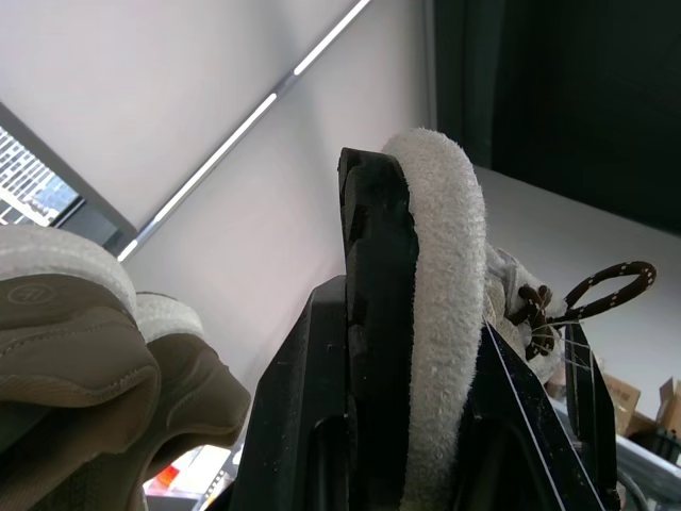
(1) Guess how far point (54, 166) is from the lens. Measure in metres. A rough figure will do. Just the number.
Solution: 0.85
(2) distance camera point (435, 275)
Measure in metres. A rough figure will do. Just the number.
Solution: 0.06
(3) Could you estimate how far point (40, 116) is from the camera? Measure in metres. A rough figure will do. Just the number.
Solution: 0.81
(4) Tell me if point (425, 336) is beyond 0.03 m from the camera. True or false?
Solution: True
(5) How far into the scene is point (4, 81), counting from the camera? Measure in metres. A rough figure will do. Just the number.
Solution: 0.75
